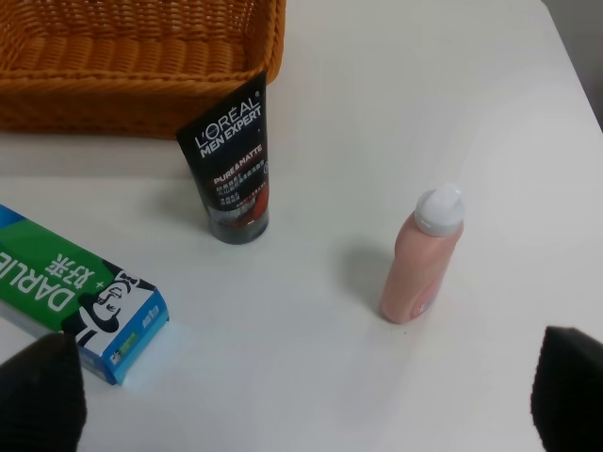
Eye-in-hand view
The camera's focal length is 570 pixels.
Which way should the orange wicker basket at 104,84 slide to get closer to the centre of the photo, left or right? Format: JSON
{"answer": "right"}
To put the orange wicker basket at 104,84 dead centre, is aiming the camera a bit more to the right the correct fix? Format: JSON
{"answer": "no"}
